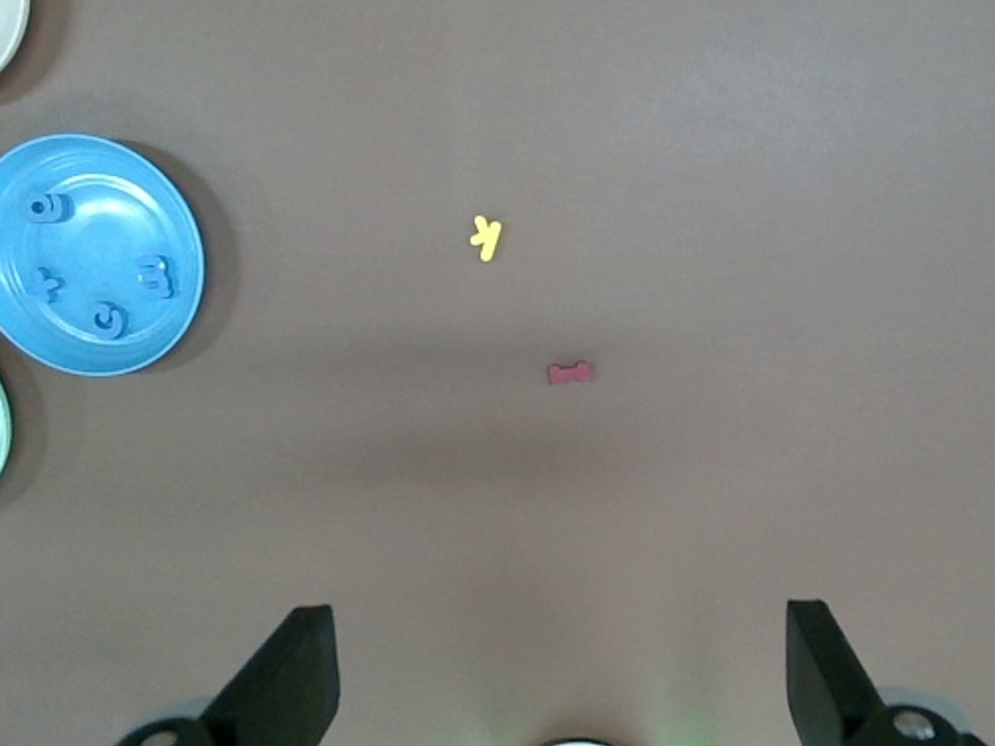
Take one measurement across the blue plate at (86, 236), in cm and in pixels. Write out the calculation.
True size ≈ 19.7 cm
Edge pixels: (89, 137), (89, 374)
Apparent size = 374 - 137 = 237 px
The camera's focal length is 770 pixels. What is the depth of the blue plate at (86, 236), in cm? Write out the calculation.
Distance = focal length × true size / apparent size = 770 × 19.7 / 237 = 64.0 cm
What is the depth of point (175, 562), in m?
0.70
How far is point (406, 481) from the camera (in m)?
0.68
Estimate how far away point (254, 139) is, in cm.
62.6
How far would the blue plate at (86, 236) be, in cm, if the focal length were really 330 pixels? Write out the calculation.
Distance = focal length × true size / apparent size = 330 × 19.7 / 237 = 27.4 cm
